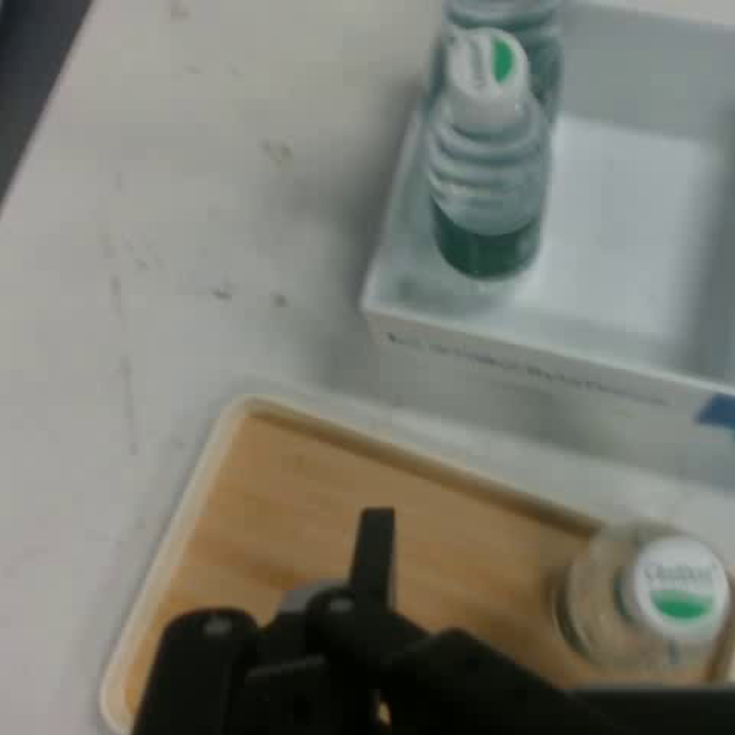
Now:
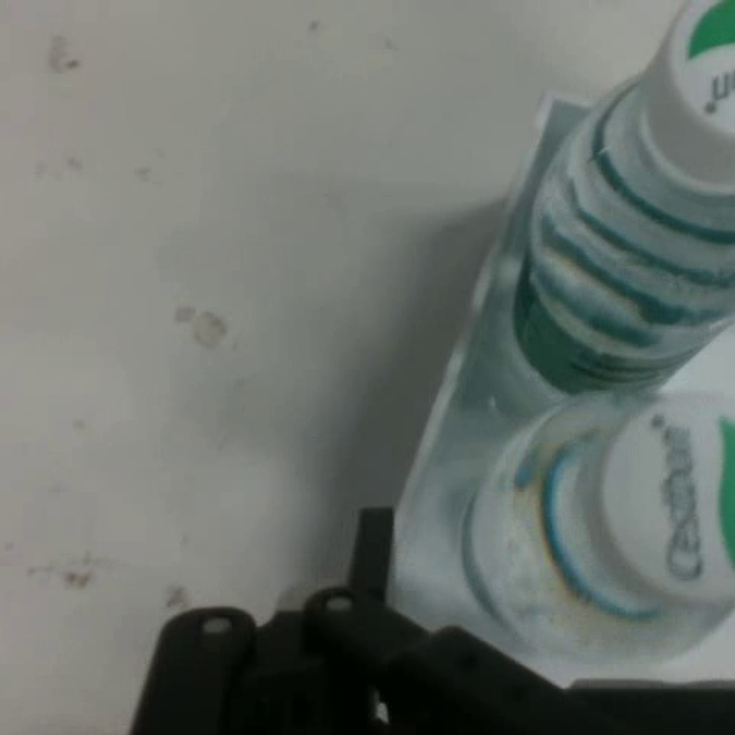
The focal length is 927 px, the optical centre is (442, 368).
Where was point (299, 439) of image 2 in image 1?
[341, 211]
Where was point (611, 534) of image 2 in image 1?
[453, 83]
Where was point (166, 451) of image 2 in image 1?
[265, 223]
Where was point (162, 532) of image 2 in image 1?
[267, 267]
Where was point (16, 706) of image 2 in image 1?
[192, 365]
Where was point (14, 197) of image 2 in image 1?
[165, 92]
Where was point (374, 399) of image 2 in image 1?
[384, 185]
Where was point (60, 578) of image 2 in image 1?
[211, 296]
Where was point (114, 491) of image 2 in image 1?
[237, 247]
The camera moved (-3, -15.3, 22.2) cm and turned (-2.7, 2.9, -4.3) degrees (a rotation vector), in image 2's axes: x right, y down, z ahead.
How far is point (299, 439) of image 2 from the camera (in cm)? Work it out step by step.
In image 1: (341, 211)
Lens distortion: small
With the camera's turn undone = (341, 211) rotated by (2.7, -2.9, 4.3) degrees = (306, 155)
Parallax in y = 155 − 439 = -284 px
Pixels from centre = 155 − 368 = -213 px
Depth = (focal length × move down − pixels from centre × move ahead) ÷ parallax = (927 × (-15.3) − (-213) × 22.2) ÷ (-284) = (-14183.1 − (-4728.6)) ÷ (-284) = -9454.5 ÷ (-284) = 33.3 cm
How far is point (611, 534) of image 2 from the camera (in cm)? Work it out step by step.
In image 1: (453, 83)
Lens distortion: small
With the camera's turn undone = (453, 83) rotated by (2.7, -2.9, 4.3) degrees = (429, 34)
Parallax in y = 34 − 534 = -500 px
Pixels from centre = 34 − 368 = -334 px
Depth = (focal length × move down − pixels from centre × move ahead) ÷ parallax = (927 × (-15.3) − (-334) × 22.2) ÷ (-500) = (-14183.1 − (-7414.8)) ÷ (-500) = -6768.3 ÷ (-500) = 13.5 cm
